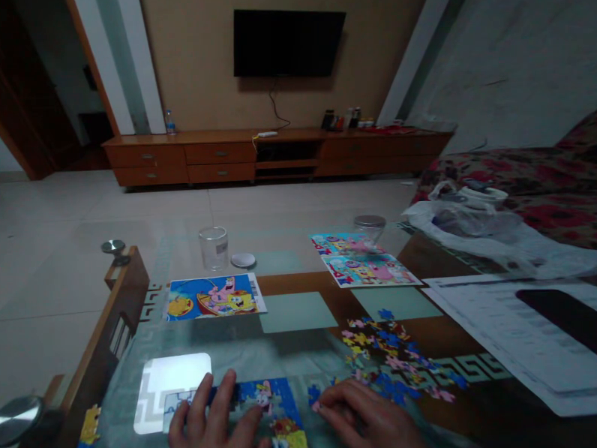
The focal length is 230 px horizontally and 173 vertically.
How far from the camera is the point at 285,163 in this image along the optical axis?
1682 mm

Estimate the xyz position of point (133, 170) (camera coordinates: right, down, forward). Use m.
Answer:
(-1.082, -0.469, 1.314)

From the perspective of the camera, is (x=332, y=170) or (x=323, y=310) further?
(x=332, y=170)

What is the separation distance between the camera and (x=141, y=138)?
4.791ft

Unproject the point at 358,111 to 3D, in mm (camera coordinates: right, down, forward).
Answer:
(448, -1181, 2013)

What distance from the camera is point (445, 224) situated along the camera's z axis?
27.34 inches

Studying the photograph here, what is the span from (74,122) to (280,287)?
9.947ft

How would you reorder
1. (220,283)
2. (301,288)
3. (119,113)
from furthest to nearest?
(119,113), (301,288), (220,283)

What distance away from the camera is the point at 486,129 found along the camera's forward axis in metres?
1.826

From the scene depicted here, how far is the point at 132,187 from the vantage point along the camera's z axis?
1.422 meters

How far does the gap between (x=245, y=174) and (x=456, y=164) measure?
3.636 ft

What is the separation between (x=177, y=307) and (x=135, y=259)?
30.4 cm

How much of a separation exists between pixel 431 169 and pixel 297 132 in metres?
0.929

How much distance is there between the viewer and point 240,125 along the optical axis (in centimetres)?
168.7

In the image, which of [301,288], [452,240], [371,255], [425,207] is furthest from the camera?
[301,288]

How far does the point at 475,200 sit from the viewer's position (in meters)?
0.640

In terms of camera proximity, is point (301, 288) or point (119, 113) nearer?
point (301, 288)

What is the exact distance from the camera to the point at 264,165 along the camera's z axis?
1650 millimetres

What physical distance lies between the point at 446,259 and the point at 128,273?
79.0 centimetres

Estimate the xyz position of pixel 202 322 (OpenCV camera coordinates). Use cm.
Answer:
(-19.1, 26.4, 44.8)

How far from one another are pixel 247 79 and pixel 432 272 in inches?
70.81

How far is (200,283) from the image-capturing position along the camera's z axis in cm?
41.6

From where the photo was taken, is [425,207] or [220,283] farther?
[425,207]
